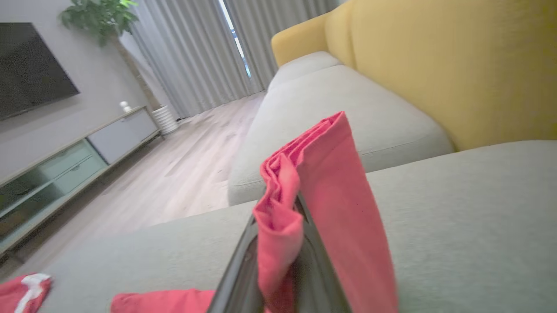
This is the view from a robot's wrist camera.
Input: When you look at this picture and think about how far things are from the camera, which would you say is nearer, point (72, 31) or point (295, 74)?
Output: Point (295, 74).
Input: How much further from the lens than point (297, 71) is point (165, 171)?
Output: 0.26 m.
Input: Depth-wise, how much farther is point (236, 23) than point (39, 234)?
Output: 1.33 m.
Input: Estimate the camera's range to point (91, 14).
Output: 2.30 m.
